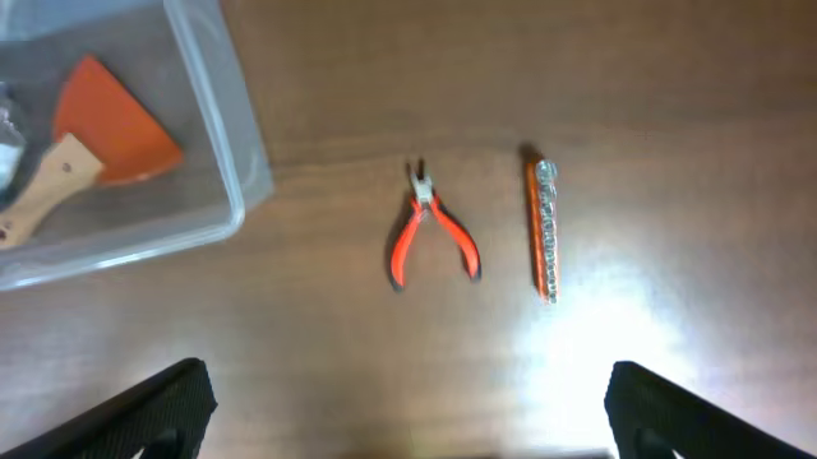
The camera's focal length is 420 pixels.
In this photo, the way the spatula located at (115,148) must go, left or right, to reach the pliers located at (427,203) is right.
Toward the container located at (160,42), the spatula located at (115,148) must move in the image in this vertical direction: up.
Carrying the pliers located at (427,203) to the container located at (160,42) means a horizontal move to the left in the frame.
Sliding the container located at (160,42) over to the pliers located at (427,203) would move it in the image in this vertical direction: down.
